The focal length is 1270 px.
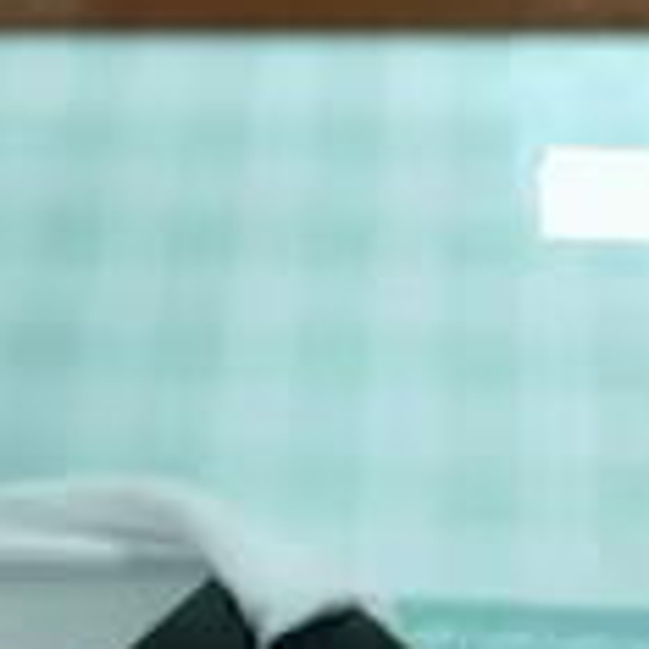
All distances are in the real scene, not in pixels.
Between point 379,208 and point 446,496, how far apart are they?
0.597ft

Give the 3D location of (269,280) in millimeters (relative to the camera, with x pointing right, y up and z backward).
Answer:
(-31, 25, -709)

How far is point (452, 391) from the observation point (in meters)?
0.67

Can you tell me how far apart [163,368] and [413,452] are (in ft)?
0.46

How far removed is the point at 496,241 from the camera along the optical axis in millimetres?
717

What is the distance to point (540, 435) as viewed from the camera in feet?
2.14

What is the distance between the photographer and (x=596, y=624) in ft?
1.97

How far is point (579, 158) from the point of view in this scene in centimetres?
74.0

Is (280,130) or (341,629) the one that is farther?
(280,130)

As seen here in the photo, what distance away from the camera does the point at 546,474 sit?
0.64 m

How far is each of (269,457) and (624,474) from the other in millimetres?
177

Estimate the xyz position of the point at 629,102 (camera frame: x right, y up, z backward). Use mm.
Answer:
(178, 130, -757)

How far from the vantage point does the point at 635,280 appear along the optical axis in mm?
699

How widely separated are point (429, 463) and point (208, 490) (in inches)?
4.47

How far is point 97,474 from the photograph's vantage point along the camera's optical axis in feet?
2.13

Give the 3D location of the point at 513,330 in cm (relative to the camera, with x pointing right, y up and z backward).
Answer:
(10.0, -0.3, -68.7)

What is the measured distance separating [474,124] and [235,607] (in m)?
0.61

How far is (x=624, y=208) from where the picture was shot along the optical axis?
28.42 inches

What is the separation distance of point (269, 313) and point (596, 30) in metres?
0.27

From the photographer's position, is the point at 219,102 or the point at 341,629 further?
the point at 219,102

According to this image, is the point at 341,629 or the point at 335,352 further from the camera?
the point at 335,352
